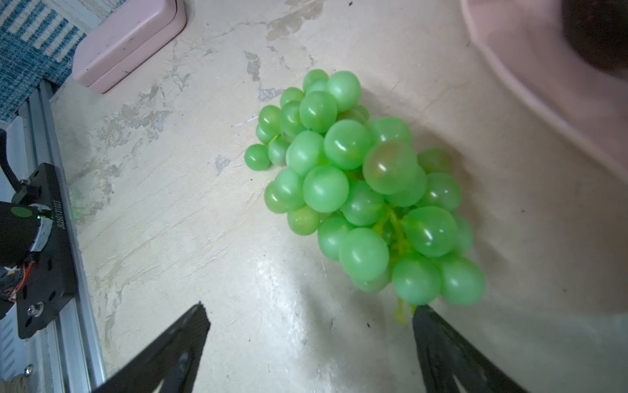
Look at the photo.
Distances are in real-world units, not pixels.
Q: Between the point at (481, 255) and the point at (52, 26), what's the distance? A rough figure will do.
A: 647 mm
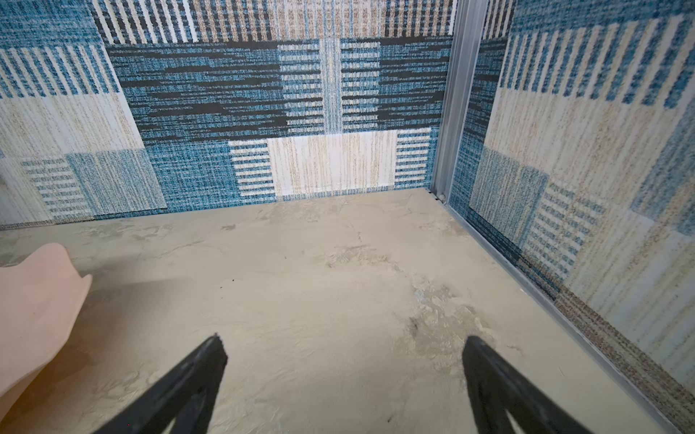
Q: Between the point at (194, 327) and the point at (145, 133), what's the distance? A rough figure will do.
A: 357 mm
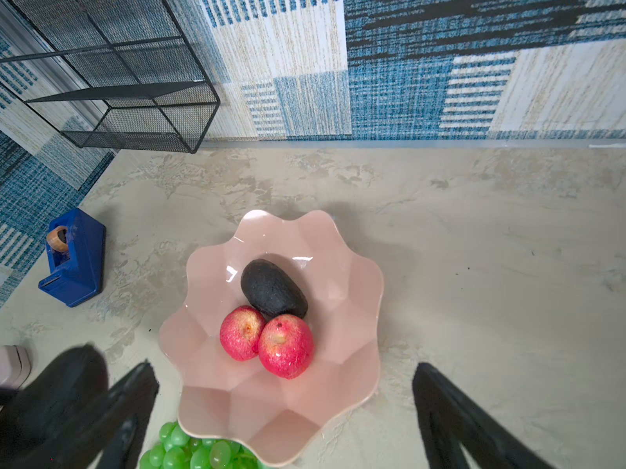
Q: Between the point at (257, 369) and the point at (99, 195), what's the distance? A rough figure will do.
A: 547 mm
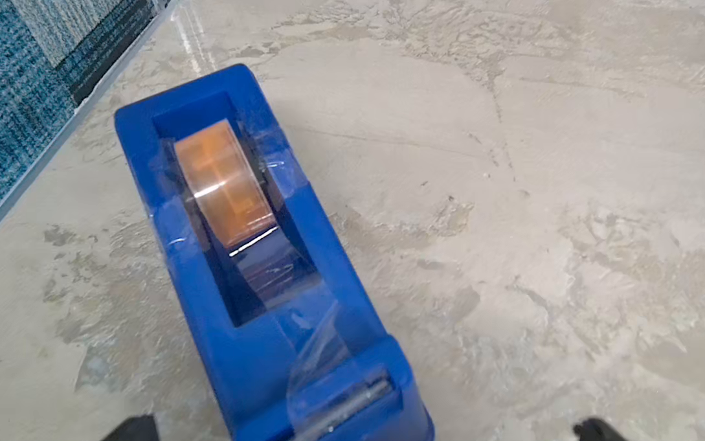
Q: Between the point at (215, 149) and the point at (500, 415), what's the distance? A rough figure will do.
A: 136 mm
